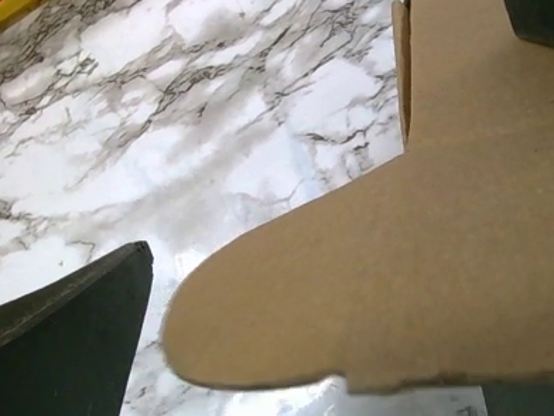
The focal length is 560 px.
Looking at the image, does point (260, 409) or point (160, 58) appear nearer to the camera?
point (260, 409)

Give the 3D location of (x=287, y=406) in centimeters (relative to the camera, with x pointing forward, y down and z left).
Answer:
(21.7, 7.7, -0.4)

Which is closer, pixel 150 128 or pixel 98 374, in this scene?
pixel 98 374

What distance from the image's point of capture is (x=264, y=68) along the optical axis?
266 millimetres

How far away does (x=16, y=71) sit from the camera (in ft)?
1.105

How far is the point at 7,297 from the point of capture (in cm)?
28.9

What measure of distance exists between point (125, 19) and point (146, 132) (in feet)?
0.250

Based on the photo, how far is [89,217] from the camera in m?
0.283

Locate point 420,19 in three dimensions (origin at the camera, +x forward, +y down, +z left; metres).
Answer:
(0.160, -0.056, -0.043)

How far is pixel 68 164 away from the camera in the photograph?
0.299 metres

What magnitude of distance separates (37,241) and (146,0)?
0.142 meters

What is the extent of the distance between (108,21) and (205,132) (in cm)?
10.5

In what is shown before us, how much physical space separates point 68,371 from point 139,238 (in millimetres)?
161

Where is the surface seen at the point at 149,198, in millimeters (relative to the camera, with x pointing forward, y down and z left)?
(271, -5, 61)

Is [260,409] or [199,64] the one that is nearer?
[260,409]

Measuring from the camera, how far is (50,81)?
32.3cm

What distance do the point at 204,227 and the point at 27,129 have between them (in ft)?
0.440

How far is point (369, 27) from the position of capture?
0.249 m

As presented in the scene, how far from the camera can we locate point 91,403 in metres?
0.119

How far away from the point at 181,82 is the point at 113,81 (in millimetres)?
44

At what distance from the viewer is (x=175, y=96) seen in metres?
0.283

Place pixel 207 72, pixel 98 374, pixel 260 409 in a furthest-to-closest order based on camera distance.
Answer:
1. pixel 207 72
2. pixel 260 409
3. pixel 98 374

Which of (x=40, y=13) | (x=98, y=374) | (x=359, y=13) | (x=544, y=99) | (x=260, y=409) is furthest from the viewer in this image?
(x=40, y=13)
